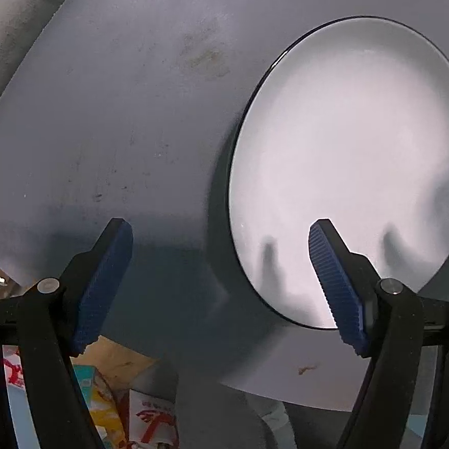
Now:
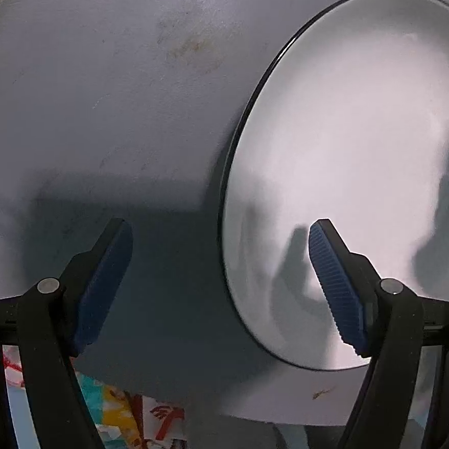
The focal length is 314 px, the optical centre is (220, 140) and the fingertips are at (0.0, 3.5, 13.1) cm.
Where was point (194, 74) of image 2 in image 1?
[207, 79]
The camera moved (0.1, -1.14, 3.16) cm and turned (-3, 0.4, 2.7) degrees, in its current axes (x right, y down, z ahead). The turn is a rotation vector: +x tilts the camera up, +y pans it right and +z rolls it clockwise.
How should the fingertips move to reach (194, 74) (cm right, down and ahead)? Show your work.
Same point in image 1: (207, 79)
Lens distortion: too large to triangulate
Depth: about 11.5 cm
Right of the camera = (x - centre x) * depth / focal length = (194 - 220) * 11.5 / 314 = -1.0 cm
Down from the camera = (y - centre y) * depth / focal length = (74 - 140) * 11.5 / 314 = -2.4 cm
From the fingertips = (right, down, depth) - fingertips = (-1.0, -2.4, 11.5) - (0.0, 3.5, 13.1) = (-1.0, -5.9, -1.6) cm
Between the fingers? no
